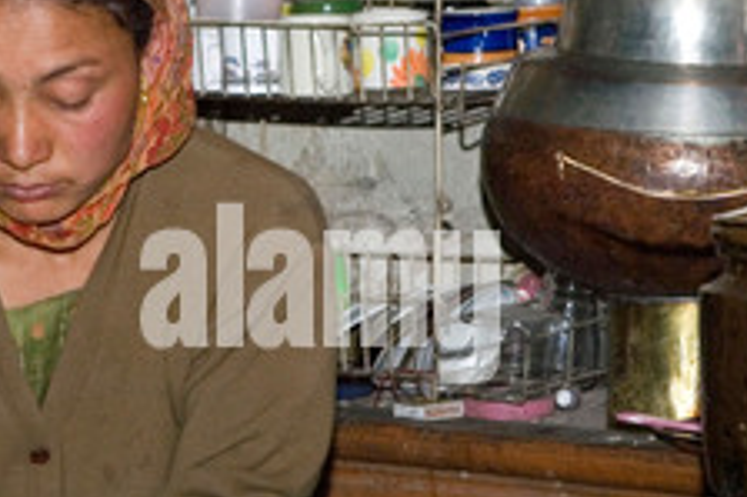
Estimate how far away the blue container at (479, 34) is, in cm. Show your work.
Edges: (441, 34), (518, 34)
True size ≈ 9.9 cm
Size in pixels = 518 - 441 = 77 px
Focal length ≈ 2640 px
Distance from the camera = focal length × true size / size in pixels = 2640 × 9.9 / 77 = 339.4 cm
